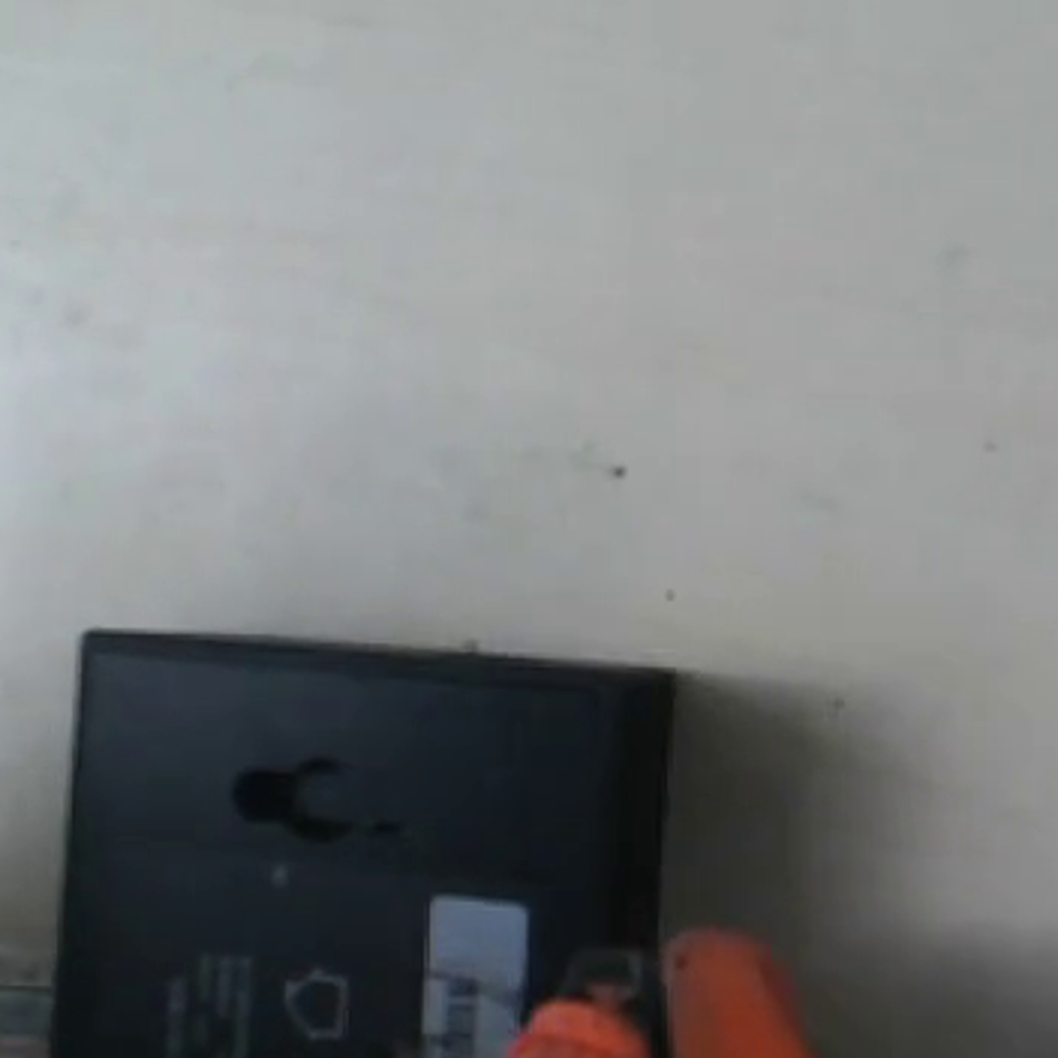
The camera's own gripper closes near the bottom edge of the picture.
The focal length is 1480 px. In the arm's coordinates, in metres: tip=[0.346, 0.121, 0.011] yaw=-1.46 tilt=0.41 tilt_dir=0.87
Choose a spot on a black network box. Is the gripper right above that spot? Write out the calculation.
Black network box: at (347, 855)
Going straight down, the gripper lands at: (744, 959)
Gap right in the picture: about -0.029 m
Gap up in the picture: about 0.014 m
Picture right, in the arm's axes = (cos(yaw), sin(yaw)) = (cos(-1.46), sin(-1.46)) = (0.111, -0.994)
Picture up, in the arm's axes = (-sin(yaw), cos(yaw)) = (0.994, 0.111)
Move = gap right * picture right + gap up * picture up = -0.029 * (0.111, -0.994) + 0.014 * (0.994, 0.111) = (0.011, 0.030) m
Goal = tip + move = (0.346, 0.121) + (0.011, 0.030) = (0.357, 0.151) m
Distance to move = sqrt(0.011^2 + 0.030^2) = 0.032 m
Lined up (within 0.02 m)? 0.032 >= 0.02, so no
